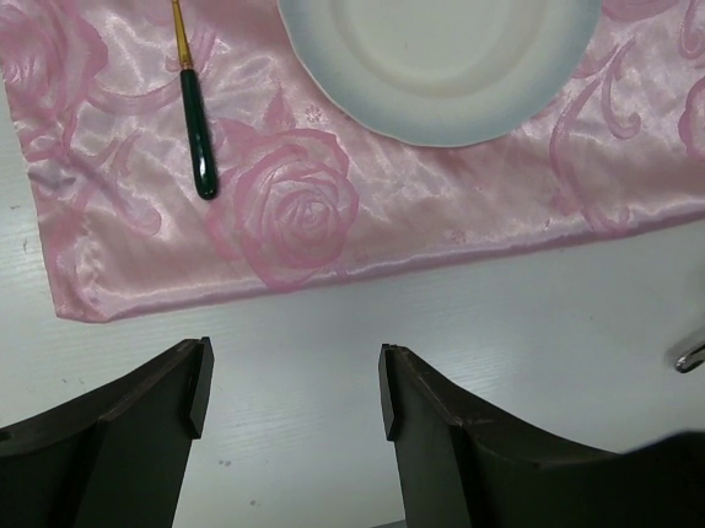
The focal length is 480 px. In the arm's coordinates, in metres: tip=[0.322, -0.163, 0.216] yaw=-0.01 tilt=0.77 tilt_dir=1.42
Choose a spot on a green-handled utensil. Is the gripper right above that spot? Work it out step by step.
Green-handled utensil: at (195, 123)
Spot straight below the gripper: (268, 290)
Error right in the picture ≈ -0.047 m
Error up in the picture ≈ 0.111 m
Picture right, in the arm's axes = (cos(yaw), sin(yaw)) = (cos(-0.01), sin(-0.01)) = (1.000, -0.010)
Picture up, in the arm's axes = (-sin(yaw), cos(yaw)) = (0.010, 1.000)
Move = error right · picture right + error up · picture up = -0.047 · (1.000, -0.010) + 0.111 · (0.010, 1.000) = (-0.046, 0.111) m
Goal = tip + move = (0.322, -0.163) + (-0.046, 0.111) = (0.276, -0.052) m
Length of the move = √((-0.046)² + 0.111²) = 0.120 m
Lined up (within 0.02 m)? 0.120 ≥ 0.02, so no
